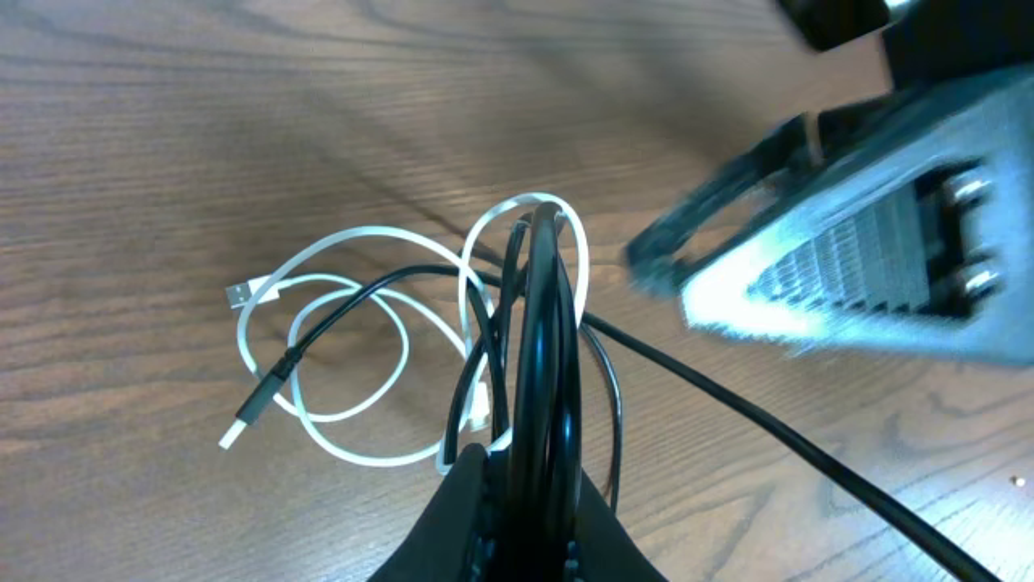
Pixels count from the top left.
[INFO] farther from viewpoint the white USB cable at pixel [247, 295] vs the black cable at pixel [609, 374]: black cable
